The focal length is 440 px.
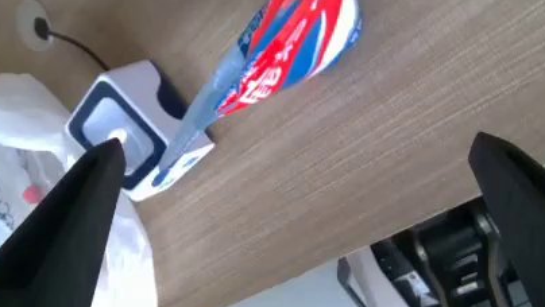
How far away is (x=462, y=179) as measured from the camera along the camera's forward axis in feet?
1.080

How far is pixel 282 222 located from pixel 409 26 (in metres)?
0.204

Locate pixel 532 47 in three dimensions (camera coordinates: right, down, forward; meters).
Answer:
(0.166, -0.068, 0.288)

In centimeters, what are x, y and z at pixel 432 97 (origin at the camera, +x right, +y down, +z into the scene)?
(11.6, -4.0, 32.4)

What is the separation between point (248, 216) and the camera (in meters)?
0.435

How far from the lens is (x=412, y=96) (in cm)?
33.1

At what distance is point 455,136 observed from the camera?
32.4 cm

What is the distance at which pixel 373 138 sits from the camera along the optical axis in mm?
354

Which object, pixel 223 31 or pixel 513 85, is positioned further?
pixel 223 31

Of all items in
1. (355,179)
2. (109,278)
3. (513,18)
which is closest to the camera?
(513,18)

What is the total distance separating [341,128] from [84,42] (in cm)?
30.4

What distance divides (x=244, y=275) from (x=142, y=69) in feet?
0.762

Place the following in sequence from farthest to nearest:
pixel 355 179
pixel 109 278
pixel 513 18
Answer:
pixel 109 278, pixel 355 179, pixel 513 18

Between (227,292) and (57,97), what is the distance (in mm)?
311

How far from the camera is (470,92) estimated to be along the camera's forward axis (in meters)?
0.312

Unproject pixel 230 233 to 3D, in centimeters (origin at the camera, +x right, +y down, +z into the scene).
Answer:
(-4.4, 8.3, 45.2)

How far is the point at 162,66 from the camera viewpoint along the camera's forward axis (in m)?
0.437

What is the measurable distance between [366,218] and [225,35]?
0.201 metres

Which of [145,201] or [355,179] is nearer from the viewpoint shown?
[355,179]

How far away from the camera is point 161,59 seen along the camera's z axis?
1.431ft

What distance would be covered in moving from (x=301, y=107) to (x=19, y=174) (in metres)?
0.417

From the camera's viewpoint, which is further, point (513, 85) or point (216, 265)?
point (216, 265)

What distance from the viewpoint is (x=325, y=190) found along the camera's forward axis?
0.386 metres
